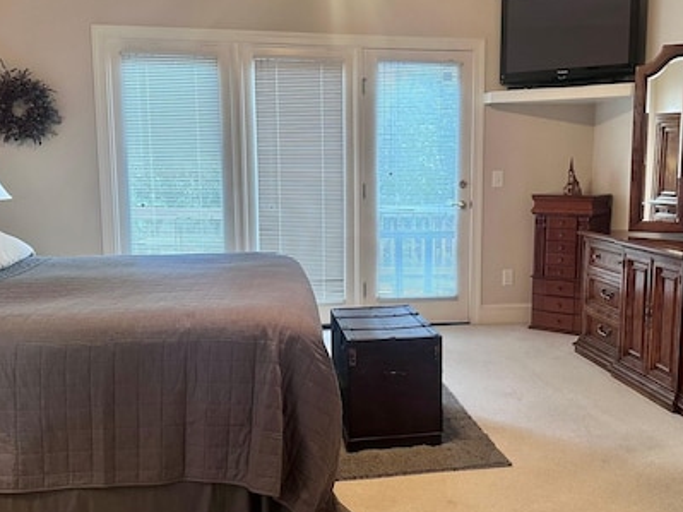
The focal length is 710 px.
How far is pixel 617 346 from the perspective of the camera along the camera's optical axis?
3.97 m

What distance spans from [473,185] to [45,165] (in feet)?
9.61

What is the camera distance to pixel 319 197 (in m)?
5.12

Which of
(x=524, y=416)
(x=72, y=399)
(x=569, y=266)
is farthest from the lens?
(x=569, y=266)

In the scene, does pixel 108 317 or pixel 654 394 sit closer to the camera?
pixel 108 317

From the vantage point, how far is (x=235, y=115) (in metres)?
4.96

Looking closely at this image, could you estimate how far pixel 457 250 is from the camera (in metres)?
5.27

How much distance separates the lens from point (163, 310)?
2435 mm

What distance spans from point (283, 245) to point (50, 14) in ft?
6.89

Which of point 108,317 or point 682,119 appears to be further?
point 682,119

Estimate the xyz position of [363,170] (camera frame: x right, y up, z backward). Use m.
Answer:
(0.16, 0.61, -5.11)

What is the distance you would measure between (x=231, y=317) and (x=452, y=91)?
3.28m

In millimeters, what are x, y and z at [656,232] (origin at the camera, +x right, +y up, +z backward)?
(1786, 136, -3924)

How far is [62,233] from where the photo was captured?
4.94 m

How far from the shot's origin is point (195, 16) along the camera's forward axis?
4.83 metres

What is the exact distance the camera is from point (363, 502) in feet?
8.44

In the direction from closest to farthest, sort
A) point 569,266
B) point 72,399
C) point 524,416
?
1. point 72,399
2. point 524,416
3. point 569,266

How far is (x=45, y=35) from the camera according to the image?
15.6 feet

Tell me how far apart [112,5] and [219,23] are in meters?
0.68

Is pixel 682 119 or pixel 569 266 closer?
pixel 682 119

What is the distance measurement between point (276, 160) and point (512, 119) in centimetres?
175

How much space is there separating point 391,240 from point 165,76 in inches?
75.4

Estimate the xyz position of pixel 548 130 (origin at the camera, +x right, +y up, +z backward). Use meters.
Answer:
(1.54, 0.93, -5.21)
